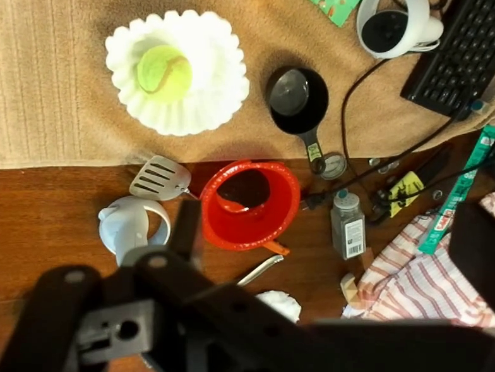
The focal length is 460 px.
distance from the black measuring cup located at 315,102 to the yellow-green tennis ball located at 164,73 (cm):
22
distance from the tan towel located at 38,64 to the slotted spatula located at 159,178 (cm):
20
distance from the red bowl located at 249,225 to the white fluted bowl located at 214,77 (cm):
23
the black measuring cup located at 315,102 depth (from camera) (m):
0.62
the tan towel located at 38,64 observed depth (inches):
20
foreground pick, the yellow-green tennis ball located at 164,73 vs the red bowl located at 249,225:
yellow-green tennis ball
